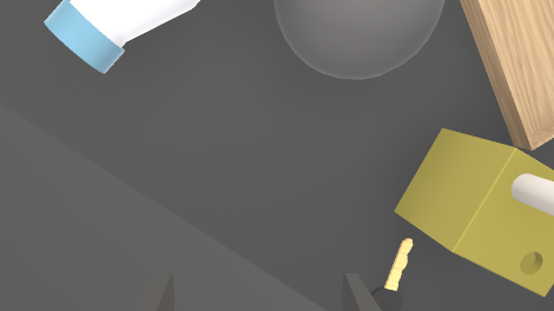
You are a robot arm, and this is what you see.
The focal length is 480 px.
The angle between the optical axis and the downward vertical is 17°.
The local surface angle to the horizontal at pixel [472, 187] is 90°.
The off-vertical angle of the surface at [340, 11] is 54°.
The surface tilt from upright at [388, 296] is 89°.
